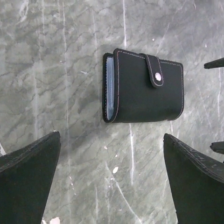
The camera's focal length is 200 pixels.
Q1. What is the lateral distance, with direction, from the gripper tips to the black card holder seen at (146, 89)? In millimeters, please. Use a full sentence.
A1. The lateral shift required before the jaws line up with the black card holder seen at (146, 89) is 35 mm to the right.

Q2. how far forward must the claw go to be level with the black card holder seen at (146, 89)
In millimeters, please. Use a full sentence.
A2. Along the tool axis, the black card holder seen at (146, 89) sits beyond the tool tip by 76 mm.

